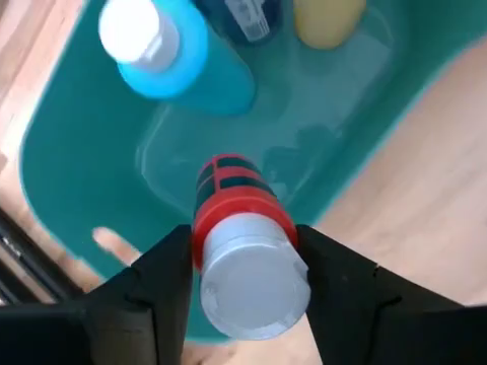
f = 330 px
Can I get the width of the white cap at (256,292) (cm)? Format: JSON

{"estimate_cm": 2.5}

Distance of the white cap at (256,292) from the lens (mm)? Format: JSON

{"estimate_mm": 79}

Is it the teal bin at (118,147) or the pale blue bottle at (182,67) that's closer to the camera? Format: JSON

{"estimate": "pale blue bottle"}

